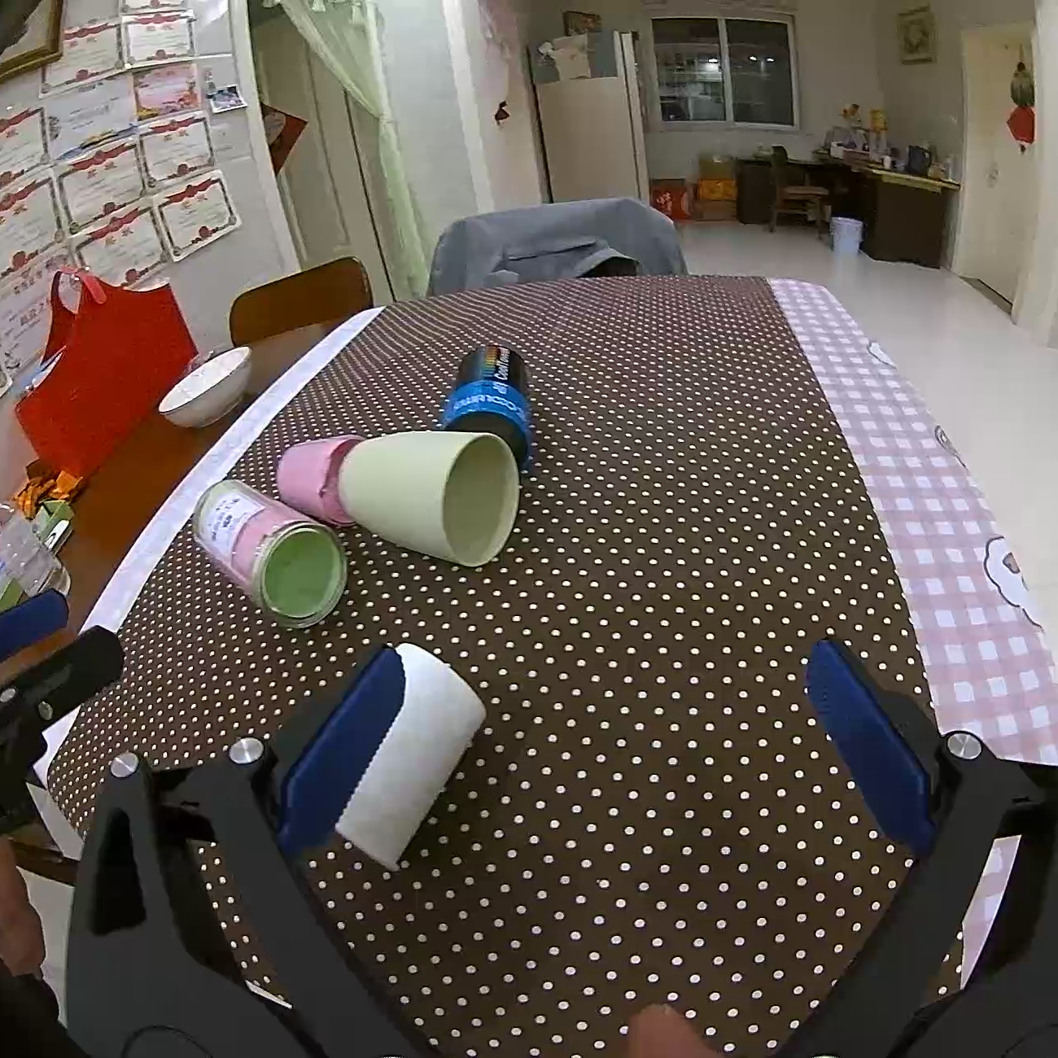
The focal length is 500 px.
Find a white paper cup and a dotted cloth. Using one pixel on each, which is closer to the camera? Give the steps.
White paper cup: pixel (437, 494), depth ≈ 25.4 cm
Dotted cloth: pixel (653, 824), depth ≈ 18.0 cm
Compare the depths: 18.0 < 25.4
Closer to the camera: dotted cloth
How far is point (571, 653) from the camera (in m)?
0.251
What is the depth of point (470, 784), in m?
0.200
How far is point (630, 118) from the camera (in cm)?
283.9
